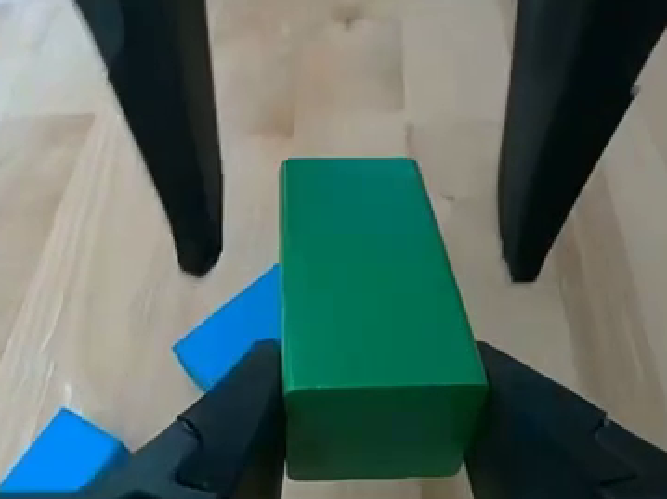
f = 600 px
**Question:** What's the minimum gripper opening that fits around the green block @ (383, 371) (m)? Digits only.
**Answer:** 0.028

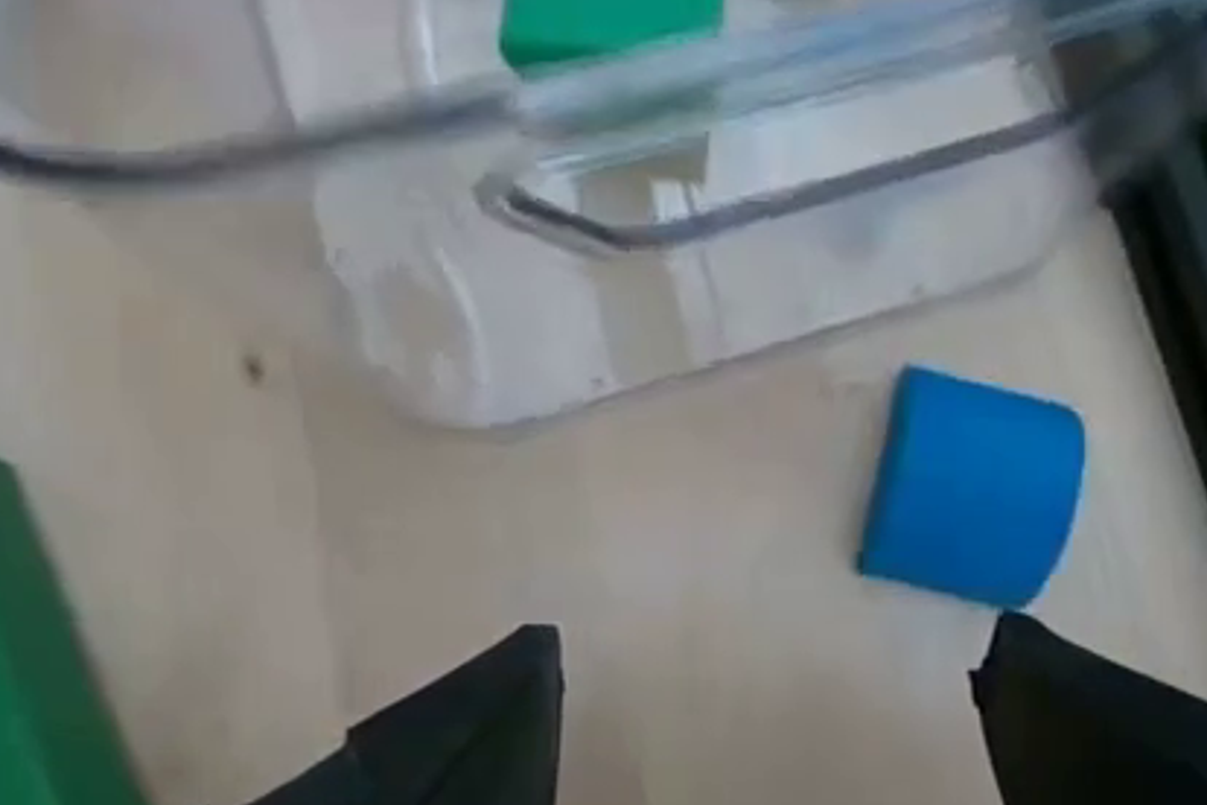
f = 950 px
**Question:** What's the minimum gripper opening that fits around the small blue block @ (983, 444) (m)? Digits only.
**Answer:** 0.033

